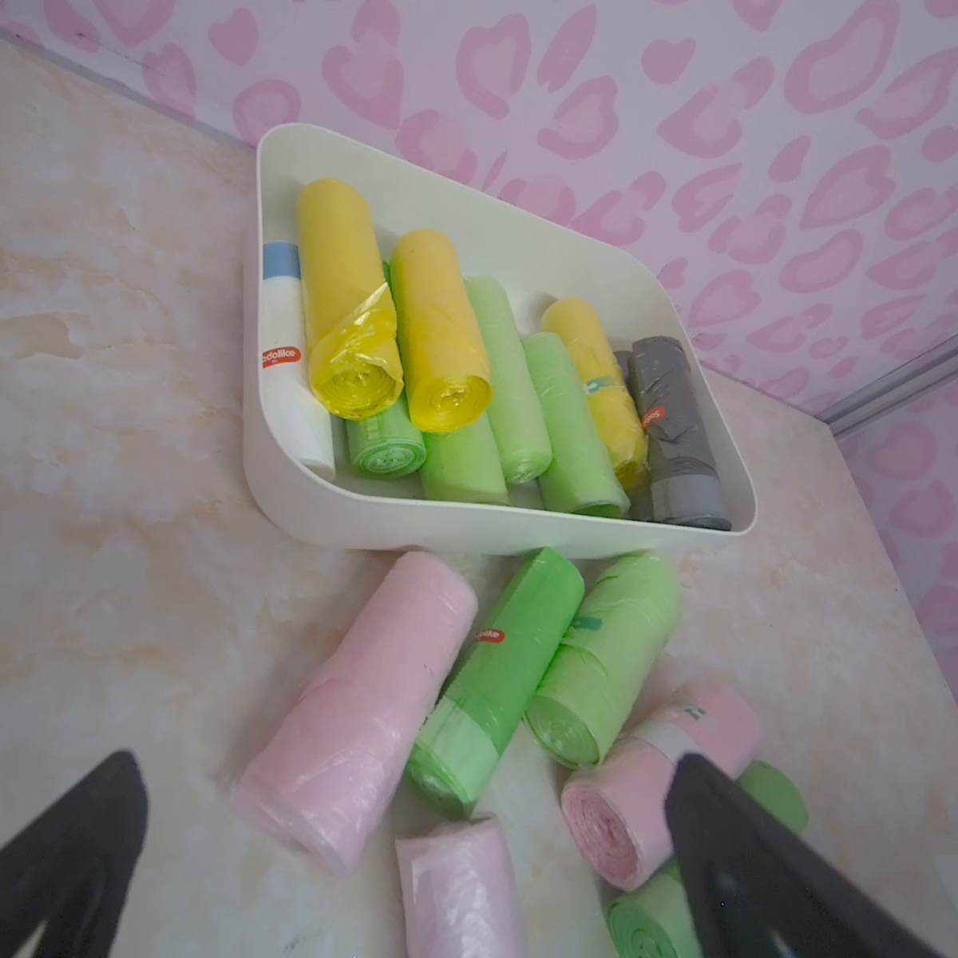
[request] The storage box is how far from the camera? In cm, please.
[reply] 45.9cm.
[request] The pale pink roll at <312, 793> is how far from the camera? In cm, please.
[reply] 20.6cm.
[request] The yellow roll at <350, 307> is how far from the camera? In cm, please.
[reply] 28.2cm.
[request] What's the end-to-end length of the yellow roll at <350, 307>? In cm, please.
[reply] 13.6cm.
